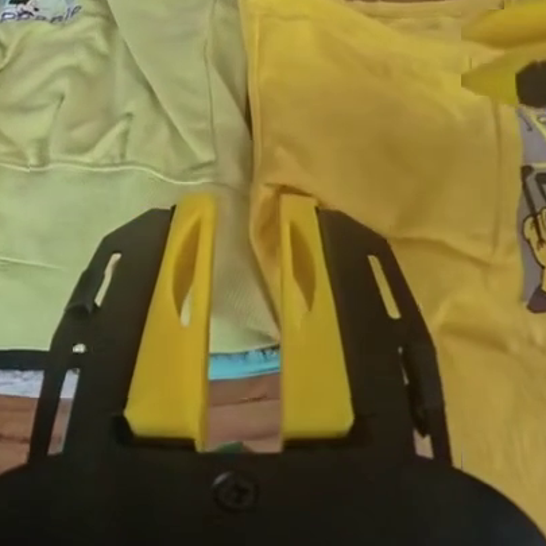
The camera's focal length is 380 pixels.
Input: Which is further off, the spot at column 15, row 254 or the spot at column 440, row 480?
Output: The spot at column 15, row 254.
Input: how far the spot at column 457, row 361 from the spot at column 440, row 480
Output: 22.8 centimetres.
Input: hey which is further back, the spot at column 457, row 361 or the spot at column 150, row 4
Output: The spot at column 150, row 4.
